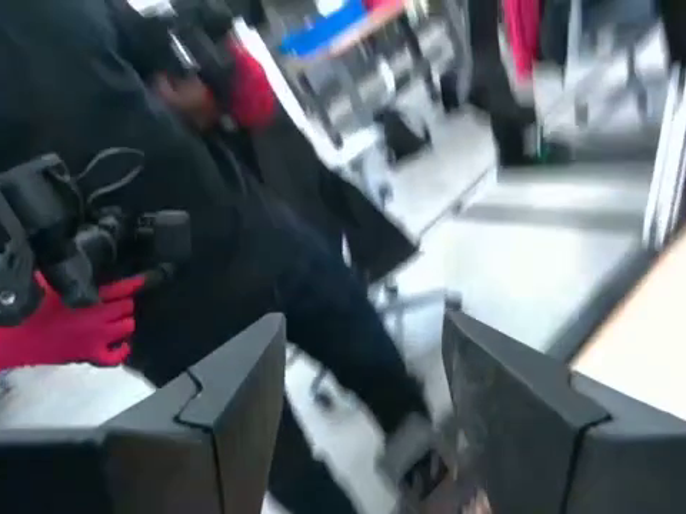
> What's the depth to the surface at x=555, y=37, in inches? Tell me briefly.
The z-distance from the camera to the surface at x=555, y=37 is 84.0 inches.
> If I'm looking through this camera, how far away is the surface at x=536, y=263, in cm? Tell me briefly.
From the viewpoint of this photo, the surface at x=536, y=263 is 183.4 centimetres away.
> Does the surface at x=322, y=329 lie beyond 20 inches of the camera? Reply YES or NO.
YES.
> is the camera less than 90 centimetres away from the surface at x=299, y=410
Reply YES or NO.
NO.
